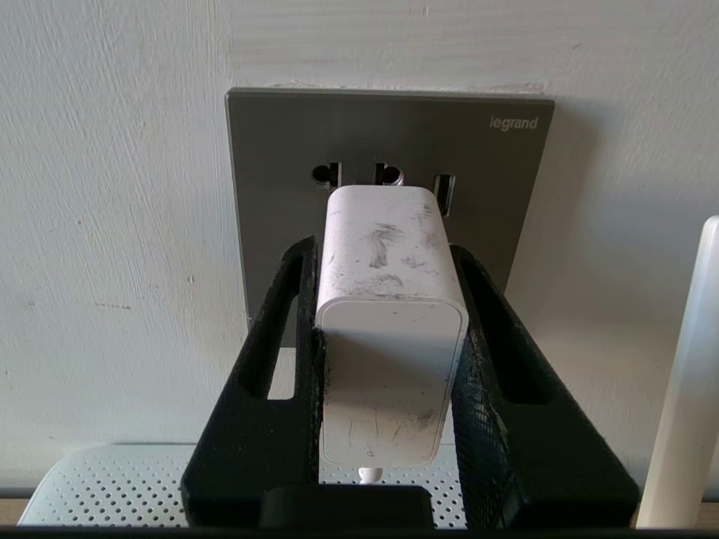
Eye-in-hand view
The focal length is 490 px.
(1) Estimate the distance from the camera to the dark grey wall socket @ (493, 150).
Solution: approximately 5.5 inches
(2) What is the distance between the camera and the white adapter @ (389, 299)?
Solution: approximately 3.6 inches
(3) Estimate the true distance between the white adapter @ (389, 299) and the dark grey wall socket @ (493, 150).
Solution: approximately 2.7 inches
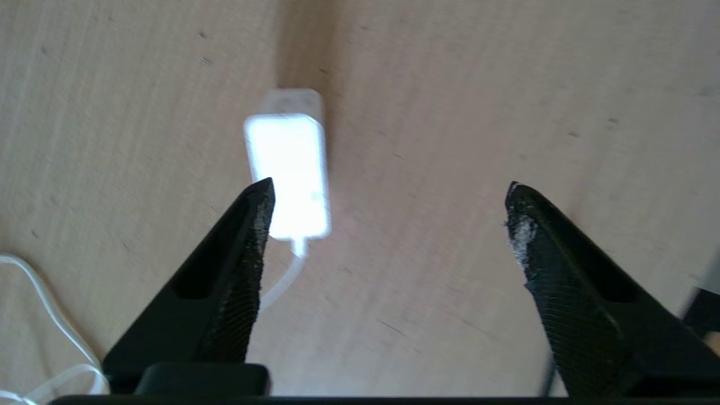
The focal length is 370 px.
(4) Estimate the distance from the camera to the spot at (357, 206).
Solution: approximately 8.1 inches
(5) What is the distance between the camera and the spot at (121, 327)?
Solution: approximately 8.3 inches
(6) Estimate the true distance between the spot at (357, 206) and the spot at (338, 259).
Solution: approximately 1.3 inches
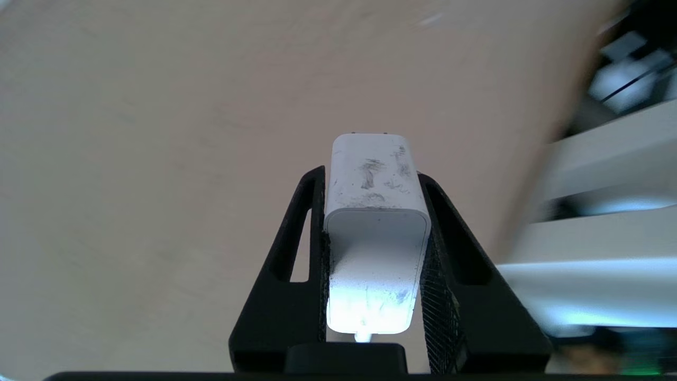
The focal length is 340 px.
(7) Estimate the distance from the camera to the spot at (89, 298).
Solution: approximately 10.2 inches
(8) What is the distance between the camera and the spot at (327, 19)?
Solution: approximately 14.0 inches
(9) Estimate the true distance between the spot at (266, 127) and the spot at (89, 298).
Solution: approximately 7.7 inches
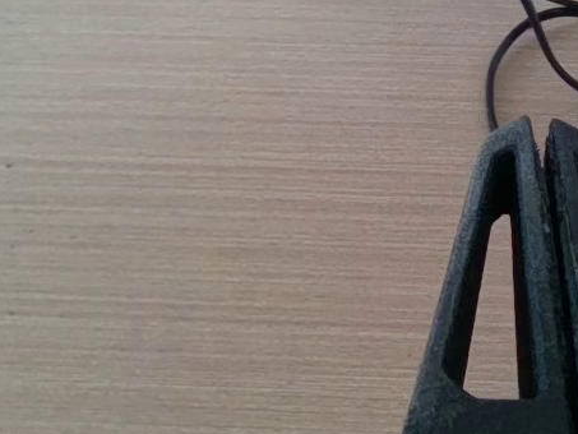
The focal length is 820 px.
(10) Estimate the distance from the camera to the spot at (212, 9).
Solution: approximately 16.2 inches
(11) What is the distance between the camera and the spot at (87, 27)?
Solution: approximately 16.3 inches
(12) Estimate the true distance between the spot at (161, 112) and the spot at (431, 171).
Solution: approximately 4.7 inches
